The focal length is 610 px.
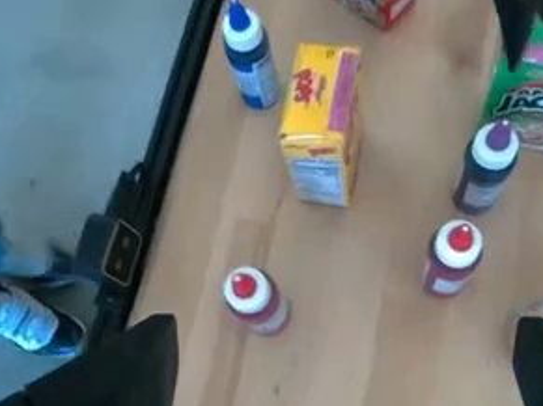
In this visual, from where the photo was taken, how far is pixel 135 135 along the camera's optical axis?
4.976 ft

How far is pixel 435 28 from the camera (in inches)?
20.81

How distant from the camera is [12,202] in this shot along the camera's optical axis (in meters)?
1.504

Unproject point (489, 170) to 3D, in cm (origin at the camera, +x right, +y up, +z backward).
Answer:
(14.2, 2.1, -39.1)

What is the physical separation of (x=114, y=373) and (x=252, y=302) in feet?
0.972

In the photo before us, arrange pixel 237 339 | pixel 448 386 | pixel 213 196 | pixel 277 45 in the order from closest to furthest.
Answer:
1. pixel 448 386
2. pixel 237 339
3. pixel 213 196
4. pixel 277 45

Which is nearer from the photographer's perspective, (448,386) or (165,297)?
(448,386)

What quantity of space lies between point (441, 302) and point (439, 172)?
0.106 meters

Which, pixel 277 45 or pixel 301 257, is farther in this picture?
pixel 277 45

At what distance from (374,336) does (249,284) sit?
0.423 ft

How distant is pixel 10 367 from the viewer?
1.357 m

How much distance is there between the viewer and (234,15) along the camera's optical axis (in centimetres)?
43.1

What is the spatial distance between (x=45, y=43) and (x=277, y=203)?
1.364 meters

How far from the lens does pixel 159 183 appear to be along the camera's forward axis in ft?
1.683

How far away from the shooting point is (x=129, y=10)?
1.644m

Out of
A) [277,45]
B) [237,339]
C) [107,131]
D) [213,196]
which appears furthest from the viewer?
[107,131]

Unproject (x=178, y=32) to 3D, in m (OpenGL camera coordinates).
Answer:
(-0.237, 0.436, -1.595)

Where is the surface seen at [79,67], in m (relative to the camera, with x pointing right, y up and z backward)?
(-0.494, 0.347, -1.606)

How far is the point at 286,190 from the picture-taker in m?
0.497

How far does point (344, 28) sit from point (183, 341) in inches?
11.90

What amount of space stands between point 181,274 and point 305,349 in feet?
0.379

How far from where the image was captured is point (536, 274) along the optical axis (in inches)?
17.50

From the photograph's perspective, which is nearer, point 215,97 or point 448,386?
point 448,386
